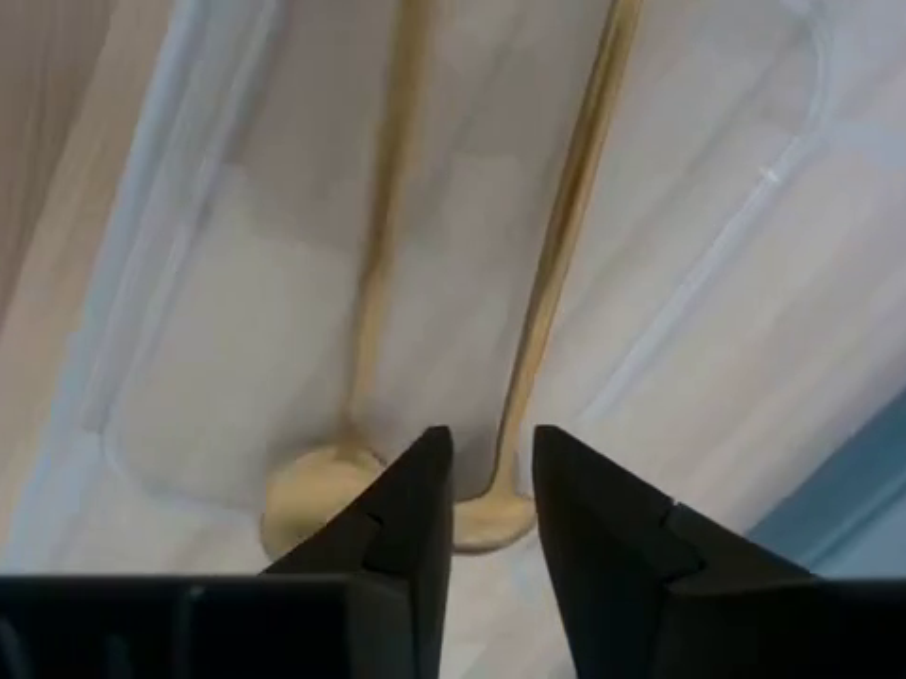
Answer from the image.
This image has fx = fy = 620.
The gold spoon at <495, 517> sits 71 mm from the gripper's fingertips.
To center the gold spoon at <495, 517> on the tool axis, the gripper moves 4 mm to the right and 51 mm down.
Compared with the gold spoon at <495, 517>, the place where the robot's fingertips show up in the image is higher.
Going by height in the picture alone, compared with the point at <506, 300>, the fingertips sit lower.
